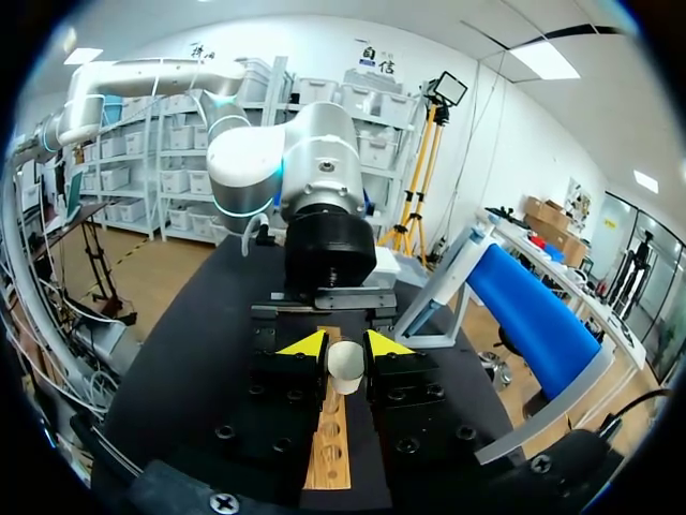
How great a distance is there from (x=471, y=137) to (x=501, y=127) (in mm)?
541

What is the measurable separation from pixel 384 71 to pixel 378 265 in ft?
7.247

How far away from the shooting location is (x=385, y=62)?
5.565 ft

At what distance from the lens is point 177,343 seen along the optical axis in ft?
0.999

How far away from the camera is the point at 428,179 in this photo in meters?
1.913

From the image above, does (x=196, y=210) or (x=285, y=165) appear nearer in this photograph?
(x=285, y=165)

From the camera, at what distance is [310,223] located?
152mm

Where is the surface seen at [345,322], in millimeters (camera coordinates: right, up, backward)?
(-5, -153, -471)

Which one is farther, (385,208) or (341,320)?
(385,208)

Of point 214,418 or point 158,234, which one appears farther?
point 158,234

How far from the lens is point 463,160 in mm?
2221

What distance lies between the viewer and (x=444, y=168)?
226.2 cm

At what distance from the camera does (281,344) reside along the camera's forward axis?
38.6cm

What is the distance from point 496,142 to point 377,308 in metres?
2.980

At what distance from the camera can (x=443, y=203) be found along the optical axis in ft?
8.026

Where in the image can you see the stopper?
(345, 365)

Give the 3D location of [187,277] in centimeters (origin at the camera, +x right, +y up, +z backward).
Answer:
(-132.3, -21.6, -151.3)

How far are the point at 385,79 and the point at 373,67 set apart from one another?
0.621 ft
